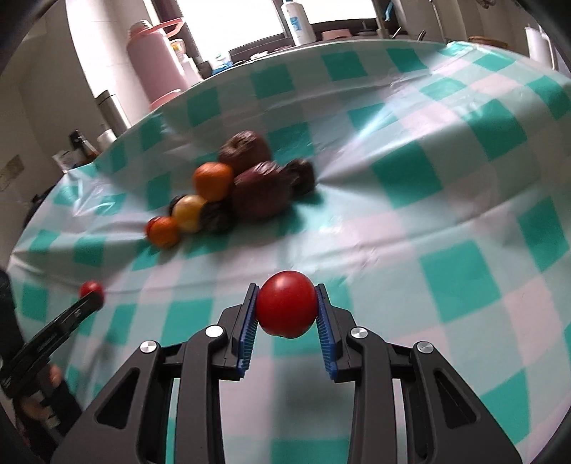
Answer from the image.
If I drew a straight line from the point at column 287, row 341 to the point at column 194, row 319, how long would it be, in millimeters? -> 88
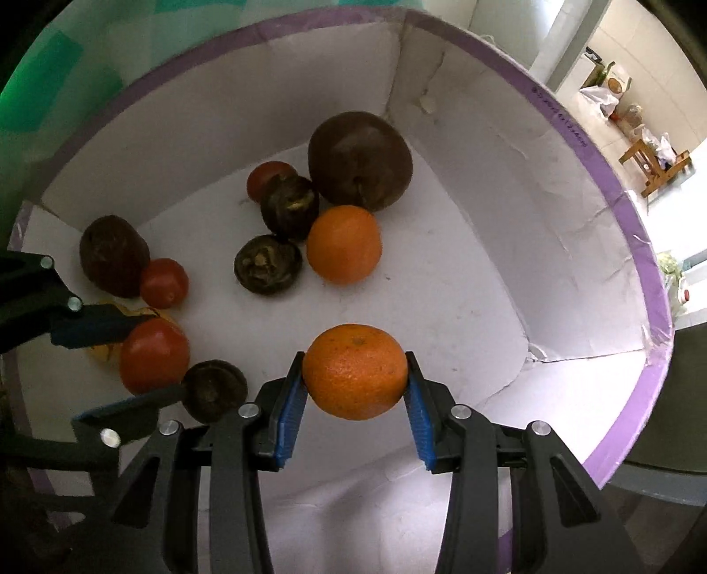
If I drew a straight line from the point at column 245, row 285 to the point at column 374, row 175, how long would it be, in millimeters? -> 100
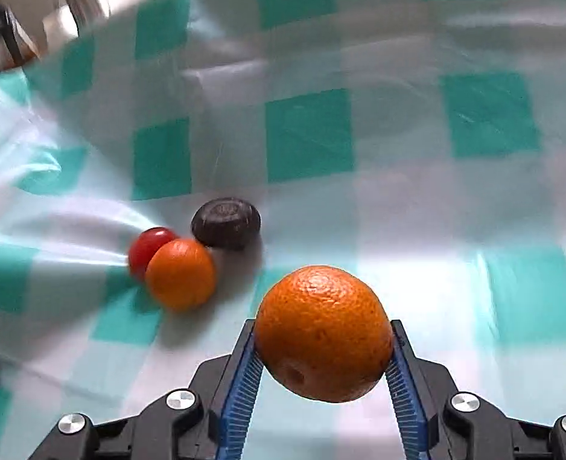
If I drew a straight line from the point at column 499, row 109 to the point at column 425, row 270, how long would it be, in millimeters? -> 108
